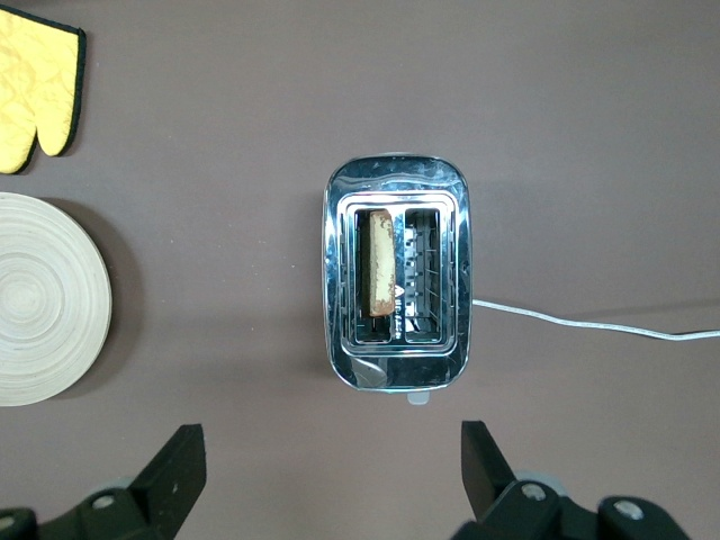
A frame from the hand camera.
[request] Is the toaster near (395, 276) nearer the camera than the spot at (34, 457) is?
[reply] yes
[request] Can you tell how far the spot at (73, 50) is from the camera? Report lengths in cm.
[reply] roughly 60 centimeters
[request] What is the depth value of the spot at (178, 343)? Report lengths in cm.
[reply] roughly 64 centimeters
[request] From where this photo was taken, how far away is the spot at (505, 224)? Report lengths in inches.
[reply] roughly 24 inches
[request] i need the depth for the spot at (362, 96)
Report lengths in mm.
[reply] roughly 613 millimeters
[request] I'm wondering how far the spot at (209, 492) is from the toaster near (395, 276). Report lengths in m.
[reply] roughly 0.48 meters
